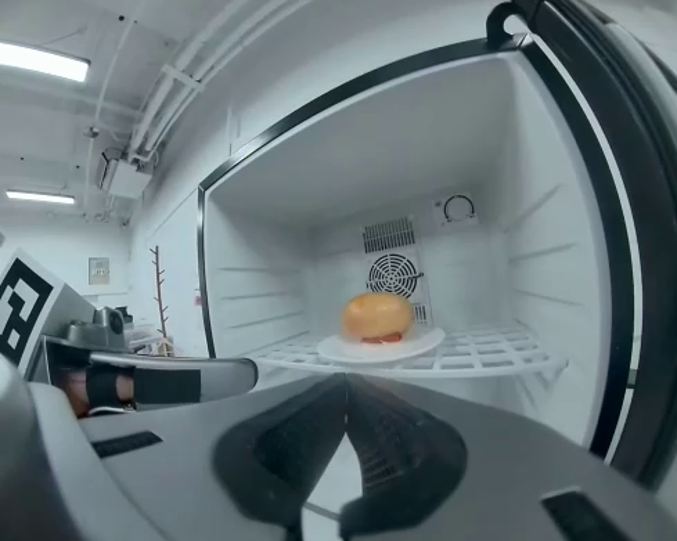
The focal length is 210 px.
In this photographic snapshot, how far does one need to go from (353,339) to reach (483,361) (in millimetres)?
157

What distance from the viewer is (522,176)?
0.456 ft

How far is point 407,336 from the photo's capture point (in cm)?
24.3

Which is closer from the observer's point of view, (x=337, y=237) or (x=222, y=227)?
(x=222, y=227)

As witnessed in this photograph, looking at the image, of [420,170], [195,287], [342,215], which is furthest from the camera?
[195,287]

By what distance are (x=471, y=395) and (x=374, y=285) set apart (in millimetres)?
242

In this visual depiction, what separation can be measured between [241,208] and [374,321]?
24.7cm

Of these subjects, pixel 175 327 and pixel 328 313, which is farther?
pixel 175 327

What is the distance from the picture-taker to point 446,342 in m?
0.226

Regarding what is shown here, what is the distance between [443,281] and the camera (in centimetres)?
29.6

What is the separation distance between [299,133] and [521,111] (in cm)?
19.1

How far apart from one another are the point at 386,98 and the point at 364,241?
0.239 meters

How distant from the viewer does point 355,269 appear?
0.371 meters

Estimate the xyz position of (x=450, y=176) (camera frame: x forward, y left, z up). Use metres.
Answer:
(0.256, -0.156, 0.133)

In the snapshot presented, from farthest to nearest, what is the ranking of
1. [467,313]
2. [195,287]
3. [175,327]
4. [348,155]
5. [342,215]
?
[175,327], [195,287], [342,215], [467,313], [348,155]

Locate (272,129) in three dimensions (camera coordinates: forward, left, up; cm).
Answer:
(18.9, 7.0, 14.6)

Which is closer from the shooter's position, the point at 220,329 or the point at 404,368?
the point at 404,368

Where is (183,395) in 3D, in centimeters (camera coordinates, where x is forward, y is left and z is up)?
(9.4, 8.9, -7.0)

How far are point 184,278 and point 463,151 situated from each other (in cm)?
176.0

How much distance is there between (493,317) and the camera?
0.259 metres

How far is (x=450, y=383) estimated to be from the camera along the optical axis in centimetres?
28.4

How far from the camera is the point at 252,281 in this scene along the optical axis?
30.6cm

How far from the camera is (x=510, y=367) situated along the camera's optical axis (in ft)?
0.406
